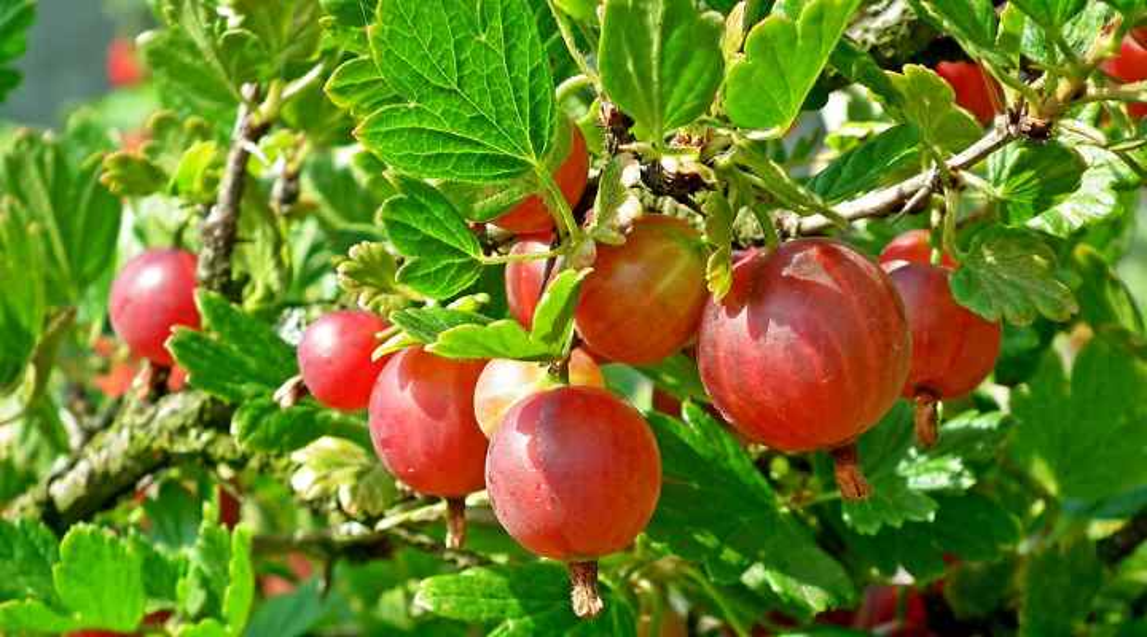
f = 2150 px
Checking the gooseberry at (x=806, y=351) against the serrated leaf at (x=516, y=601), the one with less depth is the gooseberry.
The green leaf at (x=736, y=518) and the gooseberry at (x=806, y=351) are 5.9 cm apart.
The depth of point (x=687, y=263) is 20.3 cm.
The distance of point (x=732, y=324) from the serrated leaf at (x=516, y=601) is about 5.3 cm.
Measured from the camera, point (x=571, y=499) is 19.9 cm away.
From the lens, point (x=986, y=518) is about 26.2 cm away.
